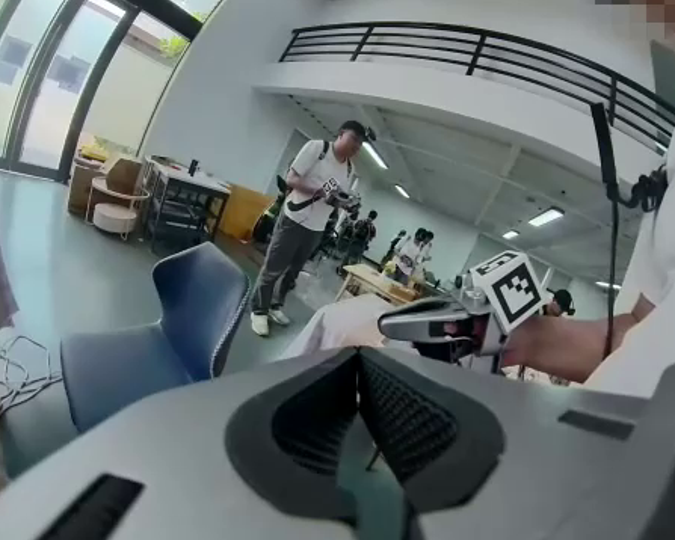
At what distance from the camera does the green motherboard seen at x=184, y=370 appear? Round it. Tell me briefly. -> I can't tell, because I don't see any green motherboard.
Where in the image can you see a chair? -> x=163, y=337
